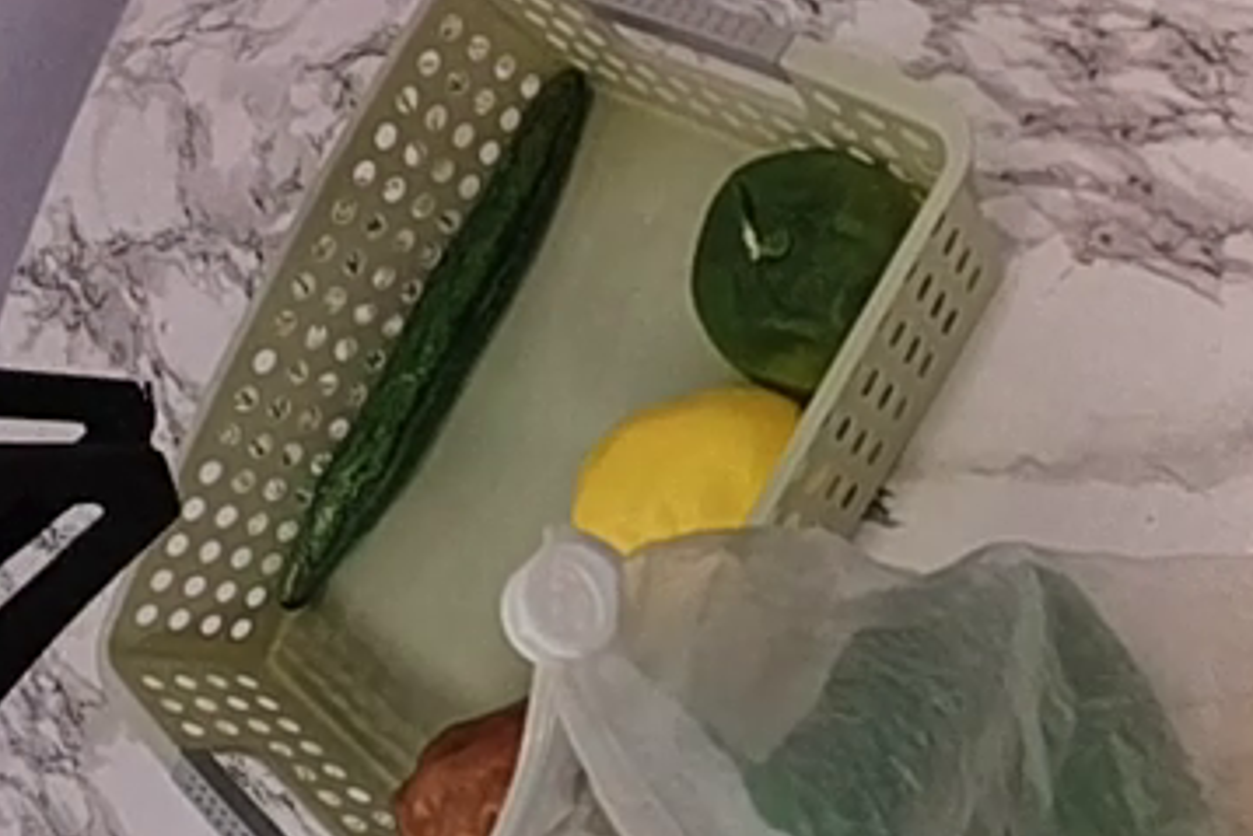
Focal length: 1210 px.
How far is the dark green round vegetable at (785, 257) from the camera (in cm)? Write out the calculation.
Actual span: about 6.9 cm
Edge pixels: (728, 361), (844, 154)
Span in pixels = sqrt((844 - 728)^2 + (361 - 154)^2) = 237 px
Depth = focal length * actual span / span in pixels = 1210 * 6.9 / 237 = 35.2 cm
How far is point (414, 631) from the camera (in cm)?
44.0
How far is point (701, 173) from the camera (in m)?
0.407
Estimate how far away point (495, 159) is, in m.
0.429
